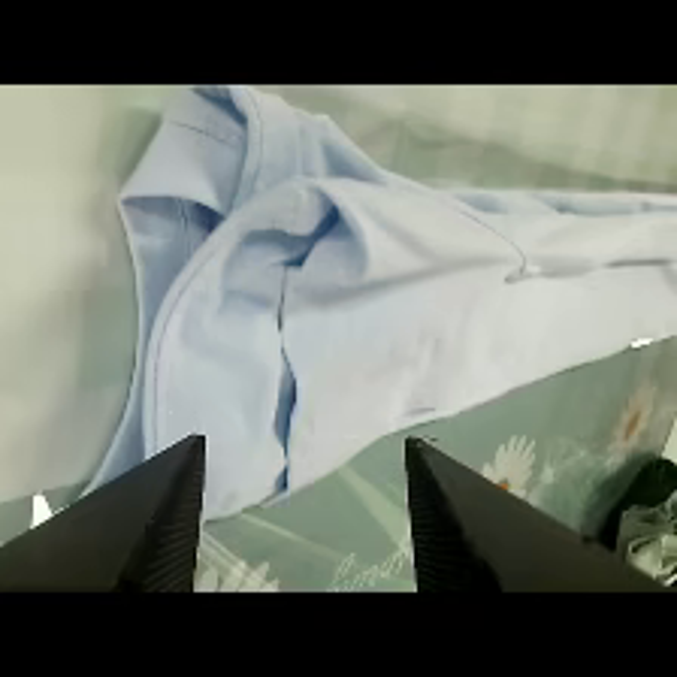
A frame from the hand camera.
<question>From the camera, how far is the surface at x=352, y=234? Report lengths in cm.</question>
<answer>32.5 cm</answer>
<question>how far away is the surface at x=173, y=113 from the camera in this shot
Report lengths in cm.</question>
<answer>25.5 cm</answer>
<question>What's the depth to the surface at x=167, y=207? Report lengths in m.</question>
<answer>0.268 m</answer>
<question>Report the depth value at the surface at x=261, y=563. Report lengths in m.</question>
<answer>0.389 m</answer>
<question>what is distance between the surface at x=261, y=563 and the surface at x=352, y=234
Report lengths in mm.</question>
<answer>184 mm</answer>
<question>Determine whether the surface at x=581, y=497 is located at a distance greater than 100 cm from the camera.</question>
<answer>no</answer>
